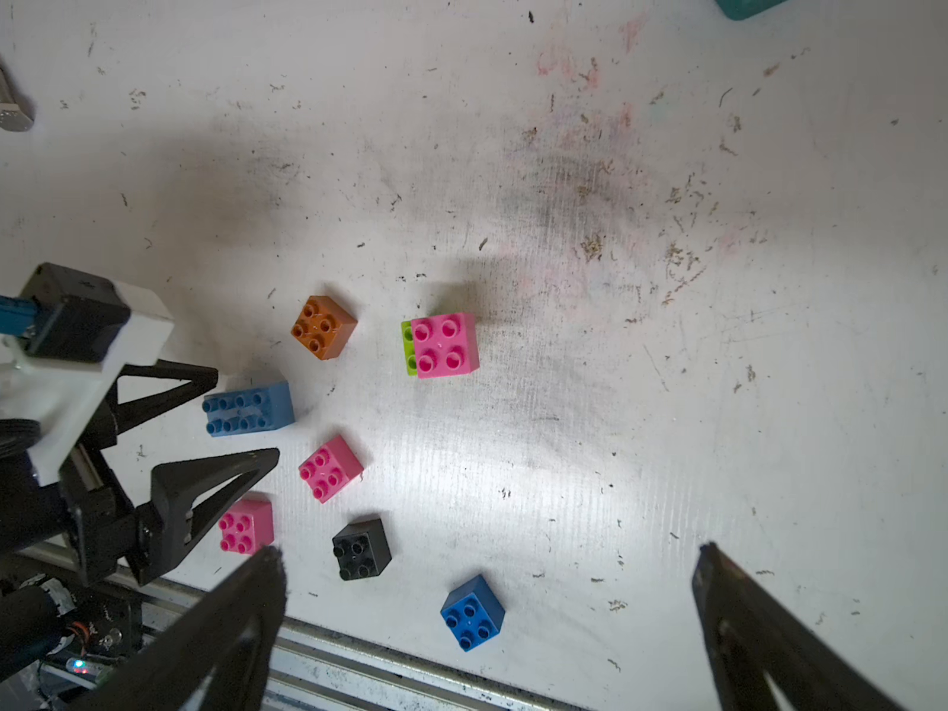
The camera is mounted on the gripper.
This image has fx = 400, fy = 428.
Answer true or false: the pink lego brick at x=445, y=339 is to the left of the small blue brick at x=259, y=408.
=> False
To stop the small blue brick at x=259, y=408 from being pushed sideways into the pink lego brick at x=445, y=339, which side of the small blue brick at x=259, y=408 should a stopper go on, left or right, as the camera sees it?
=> Right
